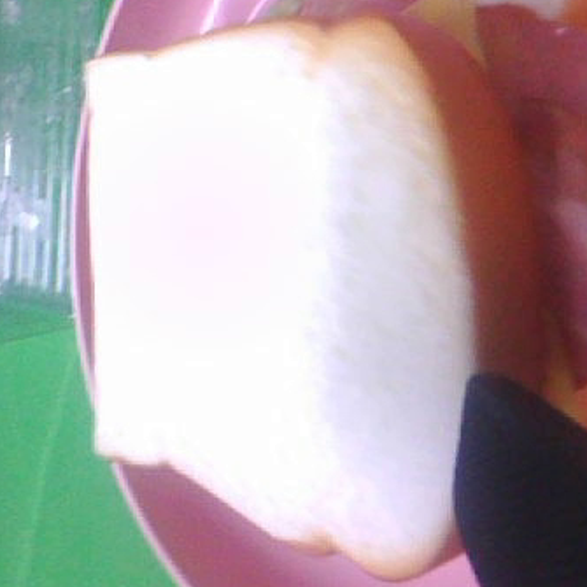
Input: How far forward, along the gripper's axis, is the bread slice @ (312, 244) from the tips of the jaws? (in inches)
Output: 1.8 in.
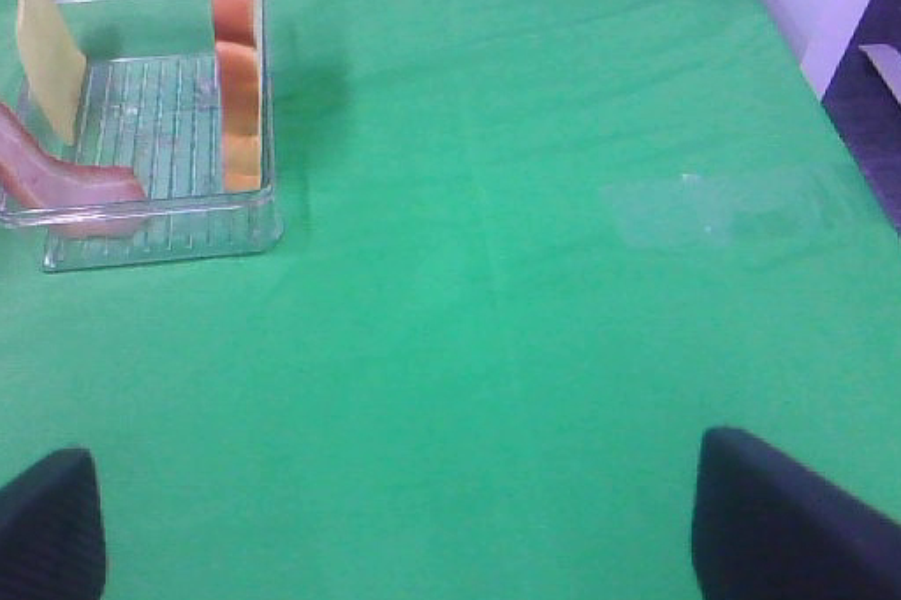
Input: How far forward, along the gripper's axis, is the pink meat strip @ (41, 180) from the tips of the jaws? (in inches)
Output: 13.3 in.
